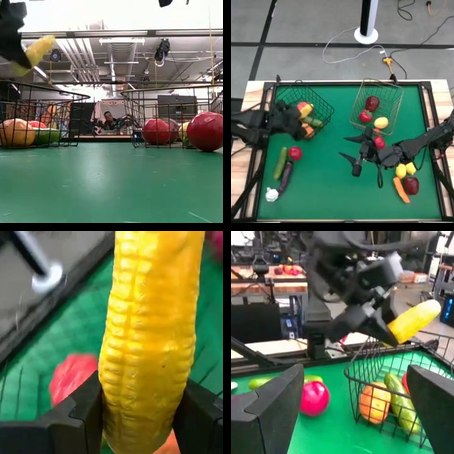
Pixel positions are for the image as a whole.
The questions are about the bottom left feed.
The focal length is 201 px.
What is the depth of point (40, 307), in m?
0.403
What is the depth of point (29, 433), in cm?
3.5
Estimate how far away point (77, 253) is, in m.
1.926
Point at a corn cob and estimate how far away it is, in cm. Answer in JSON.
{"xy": [150, 329], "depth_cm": 7.0}
